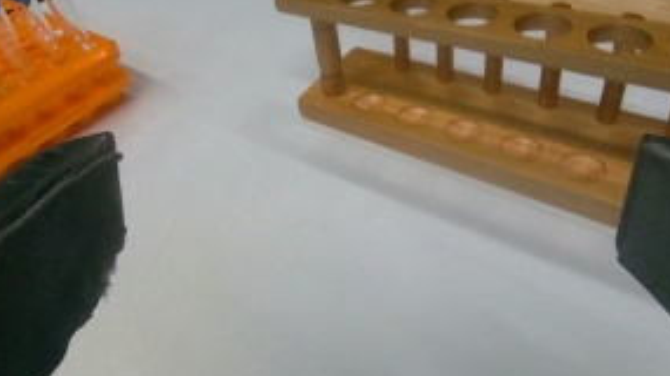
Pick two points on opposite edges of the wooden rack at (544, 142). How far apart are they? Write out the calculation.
Actual size ≈ 9.0 cm
Edge pixels: (527, 193), (552, 5)
Size in pixels = √((552 − 527)² + (193 − 5)²) = 190 px
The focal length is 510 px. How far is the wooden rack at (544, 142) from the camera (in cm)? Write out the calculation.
Distance = focal length × actual size / size in pixels = 510 × 9.0 / 190 = 24.2 cm
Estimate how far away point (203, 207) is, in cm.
28.4
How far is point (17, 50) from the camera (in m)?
0.316
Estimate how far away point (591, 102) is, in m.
0.276
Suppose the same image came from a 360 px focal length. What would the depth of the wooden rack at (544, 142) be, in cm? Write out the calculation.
Distance = focal length × actual size / size in pixels = 360 × 9.0 / 190 = 17.1 cm
